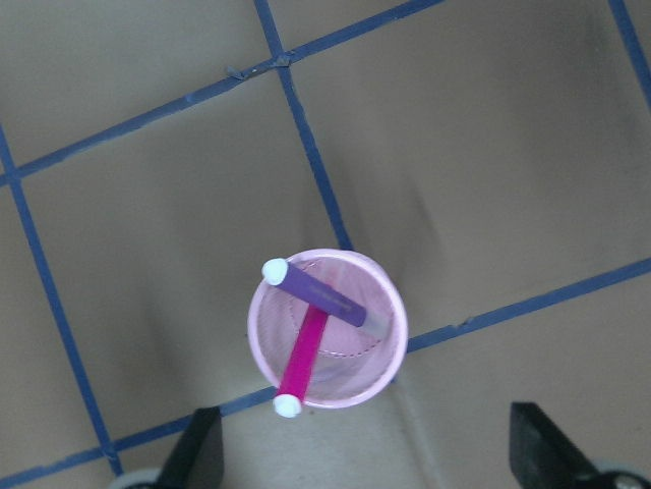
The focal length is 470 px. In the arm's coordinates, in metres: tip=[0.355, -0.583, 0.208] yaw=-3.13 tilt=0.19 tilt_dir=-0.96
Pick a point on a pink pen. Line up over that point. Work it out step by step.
Pink pen: pixel (295, 382)
Spot straight below the gripper: (373, 339)
Offset right in the picture ≈ -0.040 m
Offset up in the picture ≈ -0.010 m
Picture right, in the arm's axes = (cos(yaw), sin(yaw)) = (cos(-3.13), sin(-3.13)) = (-1.000, -0.012)
Picture up, in the arm's axes = (-sin(yaw), cos(yaw)) = (0.012, -1.000)
Move = offset right · picture right + offset up · picture up = -0.040 · (-1.000, -0.012) + (-0.010) · (0.012, -1.000) = (0.040, 0.010) m
Goal = tip + move = (0.355, -0.583) + (0.040, 0.010) = (0.395, -0.573) m
Distance to move = √(0.040² + 0.010²) = 0.041 m
Already lined up (within 0.02 m)? 0.041 ≥ 0.02, so no
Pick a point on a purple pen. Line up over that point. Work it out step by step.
Purple pen: pixel (281, 274)
Spot straight below the gripper: (373, 339)
Offset right in the picture ≈ -0.044 m
Offset up in the picture ≈ 0.049 m
Picture right, in the arm's axes = (cos(yaw), sin(yaw)) = (cos(-3.13), sin(-3.13)) = (-1.000, -0.012)
Picture up, in the arm's axes = (-sin(yaw), cos(yaw)) = (0.012, -1.000)
Move = offset right · picture right + offset up · picture up = -0.044 · (-1.000, -0.012) + 0.049 · (0.012, -1.000) = (0.045, -0.048) m
Goal = tip + move = (0.355, -0.583) + (0.045, -0.048) = (0.400, -0.631) m
Distance to move = √(0.045² + (-0.048)²) = 0.066 m
Already lined up (within 0.02 m)? 0.066 ≥ 0.02, so no
